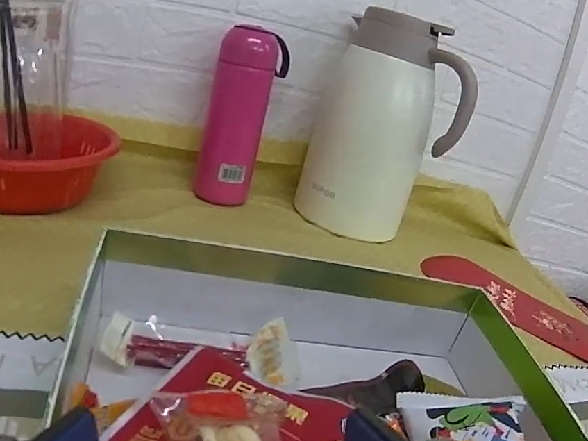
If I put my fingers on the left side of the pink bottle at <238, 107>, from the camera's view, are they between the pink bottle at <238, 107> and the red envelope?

no

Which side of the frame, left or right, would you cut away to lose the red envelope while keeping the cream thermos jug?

right

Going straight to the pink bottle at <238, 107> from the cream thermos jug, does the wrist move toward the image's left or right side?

left

